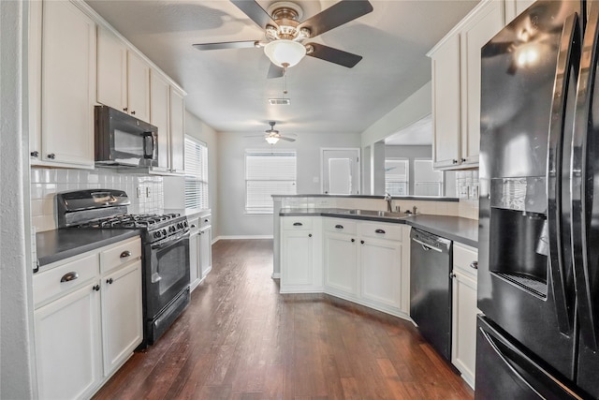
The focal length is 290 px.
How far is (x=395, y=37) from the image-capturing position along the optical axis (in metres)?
2.37

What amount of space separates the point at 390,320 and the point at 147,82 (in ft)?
10.3

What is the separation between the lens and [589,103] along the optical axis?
72 cm

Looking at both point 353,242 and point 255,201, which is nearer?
point 353,242

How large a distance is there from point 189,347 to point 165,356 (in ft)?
0.56

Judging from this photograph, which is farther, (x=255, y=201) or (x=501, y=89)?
(x=255, y=201)

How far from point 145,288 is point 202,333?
1.98 ft

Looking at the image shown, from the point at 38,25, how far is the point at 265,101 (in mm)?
2718

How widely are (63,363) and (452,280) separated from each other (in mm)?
2170

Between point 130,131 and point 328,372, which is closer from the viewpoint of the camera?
point 328,372

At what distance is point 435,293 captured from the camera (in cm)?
203

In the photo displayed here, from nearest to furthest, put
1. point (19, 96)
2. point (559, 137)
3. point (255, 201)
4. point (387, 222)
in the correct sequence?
point (19, 96) → point (559, 137) → point (387, 222) → point (255, 201)

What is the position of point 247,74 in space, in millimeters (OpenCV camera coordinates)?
(-560, -1352, 3145)

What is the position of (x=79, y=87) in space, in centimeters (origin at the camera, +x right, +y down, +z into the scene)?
(-146, -75, 194)

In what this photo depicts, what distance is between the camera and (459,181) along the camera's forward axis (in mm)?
2818

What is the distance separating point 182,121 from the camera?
356cm

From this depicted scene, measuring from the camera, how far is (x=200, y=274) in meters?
3.42

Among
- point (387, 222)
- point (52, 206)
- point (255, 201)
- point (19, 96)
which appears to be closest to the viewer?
point (19, 96)

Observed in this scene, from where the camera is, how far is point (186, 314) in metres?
2.70

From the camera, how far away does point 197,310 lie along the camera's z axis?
278 centimetres

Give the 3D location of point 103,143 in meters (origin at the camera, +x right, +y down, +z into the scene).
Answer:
(-1.42, -0.41, 2.11)

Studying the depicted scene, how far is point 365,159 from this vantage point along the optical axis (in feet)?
21.5

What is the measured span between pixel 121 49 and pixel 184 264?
1.90m
